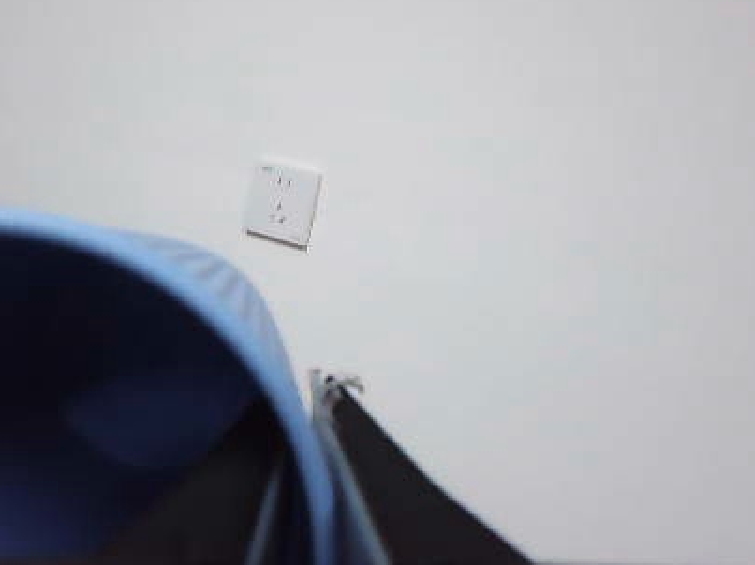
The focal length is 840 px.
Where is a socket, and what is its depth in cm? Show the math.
Position in the image: (285, 202)
Edges: (273, 242), (291, 164)
Span in pixels = sqrt((291 - 273)^2 + (242 - 164)^2) = 80 px
Physical span: about 9.1 cm
Distance = focal length * physical span / span in pixels = 840 * 9.1 / 80 = 95.5 cm
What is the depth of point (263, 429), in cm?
11.0
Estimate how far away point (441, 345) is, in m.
0.88
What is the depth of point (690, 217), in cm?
78.9
